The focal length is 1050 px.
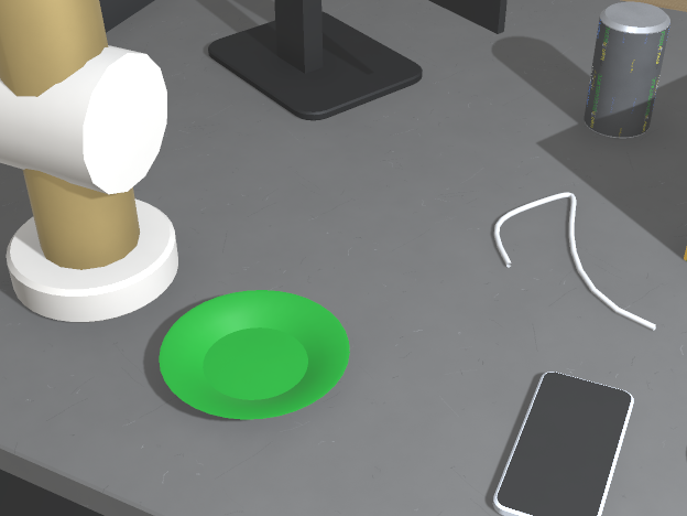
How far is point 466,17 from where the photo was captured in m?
0.962

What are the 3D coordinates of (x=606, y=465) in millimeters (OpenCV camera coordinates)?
(180, 142, 720)

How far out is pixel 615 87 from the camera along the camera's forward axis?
103.9cm

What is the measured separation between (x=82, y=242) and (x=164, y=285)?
0.263ft

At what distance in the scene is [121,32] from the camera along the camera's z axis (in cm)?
128.7

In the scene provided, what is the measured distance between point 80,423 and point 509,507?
0.315m

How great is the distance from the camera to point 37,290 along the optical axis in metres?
0.839

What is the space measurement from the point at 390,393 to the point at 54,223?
0.298 metres

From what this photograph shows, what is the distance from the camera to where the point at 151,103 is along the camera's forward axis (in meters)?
0.812

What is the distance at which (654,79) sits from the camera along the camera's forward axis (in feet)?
3.413

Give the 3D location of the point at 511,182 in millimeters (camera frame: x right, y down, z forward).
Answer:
(161, -72, 1015)

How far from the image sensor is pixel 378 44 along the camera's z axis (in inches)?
48.42

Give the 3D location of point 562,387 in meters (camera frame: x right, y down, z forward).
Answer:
(0.162, 0.096, 0.781)

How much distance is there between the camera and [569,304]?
34.22 inches

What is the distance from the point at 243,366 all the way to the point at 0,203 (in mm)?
341

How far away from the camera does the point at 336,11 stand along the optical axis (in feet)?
4.354

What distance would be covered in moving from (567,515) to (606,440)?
76 millimetres

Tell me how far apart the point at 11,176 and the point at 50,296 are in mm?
241
